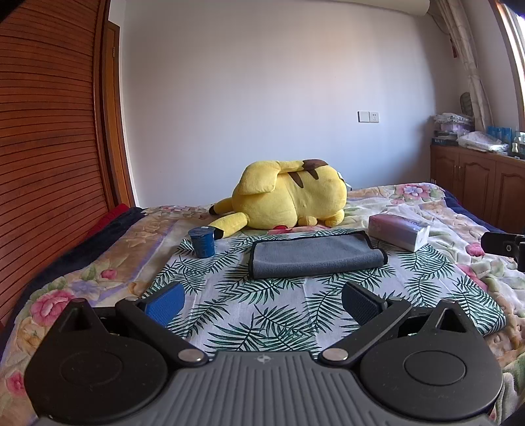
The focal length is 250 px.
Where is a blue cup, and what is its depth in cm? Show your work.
Position in the image: (201, 242)
Edge pixels: (201, 226), (201, 258)
Size in pixels = 258 − 226 = 32 px
True size ≈ 7.5 cm
Depth = focal length × true size / size in pixels = 250 × 7.5 / 32 = 58.6 cm
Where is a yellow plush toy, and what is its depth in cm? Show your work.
Position in the image: (289, 198)
Edge pixels: (274, 160), (281, 226)
Size in pixels = √((281 − 274)² + (226 − 160)²) = 66 px
True size ≈ 20.5 cm
Depth = focal length × true size / size in pixels = 250 × 20.5 / 66 = 77.7 cm
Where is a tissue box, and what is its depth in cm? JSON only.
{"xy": [398, 231], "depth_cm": 51.2}
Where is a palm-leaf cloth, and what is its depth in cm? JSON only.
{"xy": [262, 311], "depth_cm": 36.7}
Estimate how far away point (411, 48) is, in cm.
126.1
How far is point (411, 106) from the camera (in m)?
1.433
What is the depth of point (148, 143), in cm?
161.7
